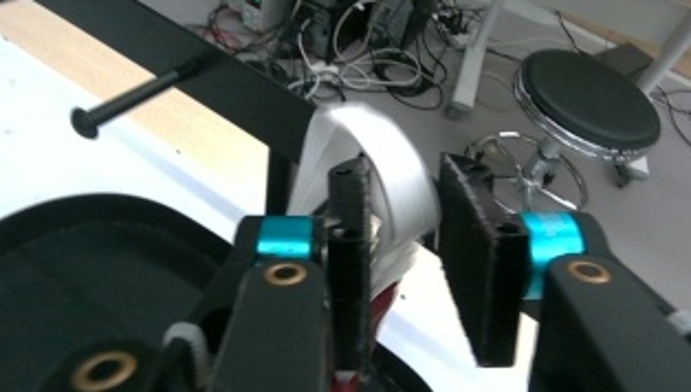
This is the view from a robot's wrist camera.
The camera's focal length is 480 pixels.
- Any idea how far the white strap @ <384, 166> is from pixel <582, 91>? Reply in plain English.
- My estimate is 105.0 centimetres.
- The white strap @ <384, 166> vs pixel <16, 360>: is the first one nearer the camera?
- yes
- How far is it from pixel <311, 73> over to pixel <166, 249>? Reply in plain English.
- Roughly 128.0 centimetres in a straight line.
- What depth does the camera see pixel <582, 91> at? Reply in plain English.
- Maybe 99.5 centimetres.
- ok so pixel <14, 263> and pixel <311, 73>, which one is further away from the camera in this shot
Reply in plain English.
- Pixel <311, 73> is the more distant one.
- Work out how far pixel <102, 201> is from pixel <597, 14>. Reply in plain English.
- Looks like 171.4 centimetres.
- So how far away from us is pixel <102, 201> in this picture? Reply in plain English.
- It's 29.6 centimetres away.
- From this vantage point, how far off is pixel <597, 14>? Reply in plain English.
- Around 155.4 centimetres.
